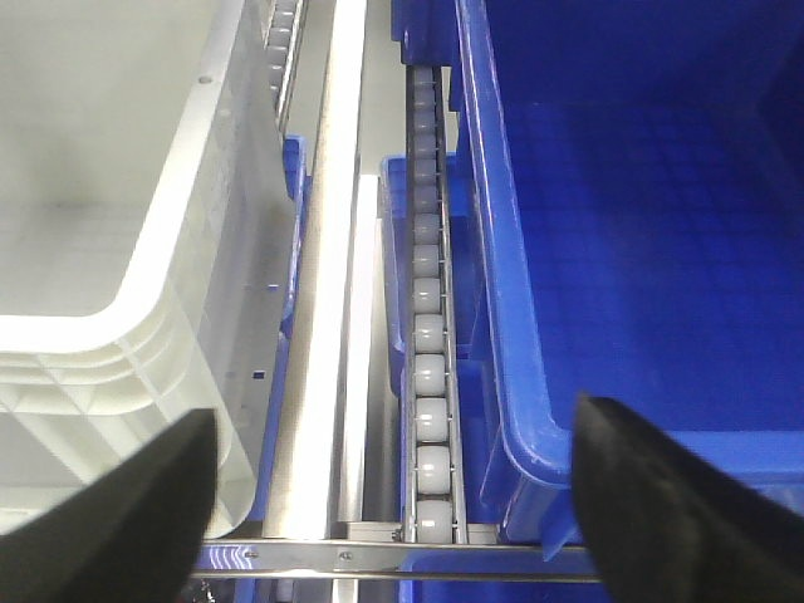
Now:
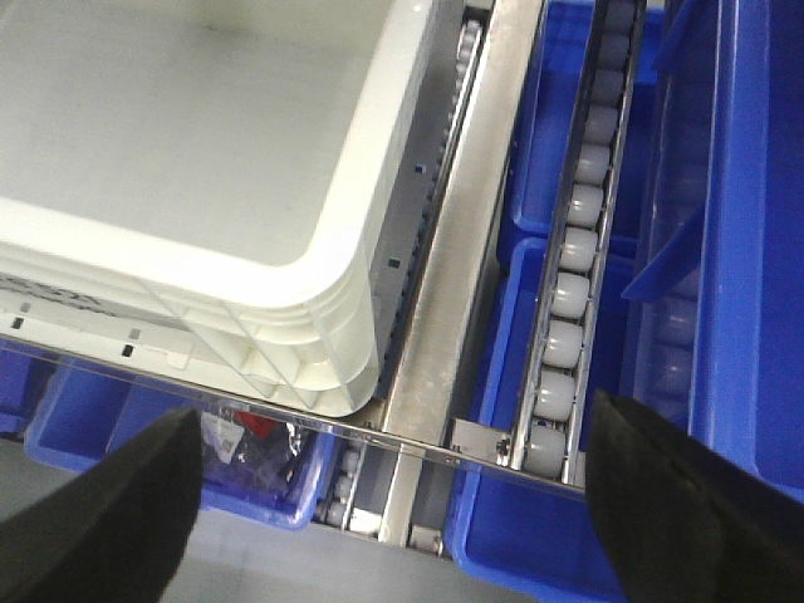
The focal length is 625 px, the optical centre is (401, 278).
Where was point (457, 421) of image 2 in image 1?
[351, 524]
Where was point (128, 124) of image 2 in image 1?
out of view
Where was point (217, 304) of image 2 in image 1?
[31, 363]
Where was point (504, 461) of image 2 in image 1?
[398, 548]
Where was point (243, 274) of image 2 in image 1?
[53, 328]
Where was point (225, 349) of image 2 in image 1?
[66, 454]
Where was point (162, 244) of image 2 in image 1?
out of view
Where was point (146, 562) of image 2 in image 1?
on the gripper
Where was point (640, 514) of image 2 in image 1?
on the gripper
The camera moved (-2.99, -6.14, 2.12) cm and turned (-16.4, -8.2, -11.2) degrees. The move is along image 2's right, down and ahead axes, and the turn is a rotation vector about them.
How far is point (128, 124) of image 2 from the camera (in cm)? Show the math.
Match in image 1: out of view, so can't triangulate
Depth by eye ≈ 44.9 cm
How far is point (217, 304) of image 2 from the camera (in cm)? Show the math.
Match in image 1: (31, 363)
Lens distortion: small
With the camera's turn undone = (31, 363) rotated by (16.4, 8.2, 11.2) degrees = (146, 122)
Parallax in y = 122 - 304 = -182 px
Pixels from centre = 122 - 278 = -156 px
Depth = (focal length · move down - pixels from centre · move ahead) / parallax = (625 · (-6.14) - (-156) · 2.12) / (-182) = (-3837.5 - (-330.72)) / (-182) = -3506.78 / (-182) = 19.3 cm
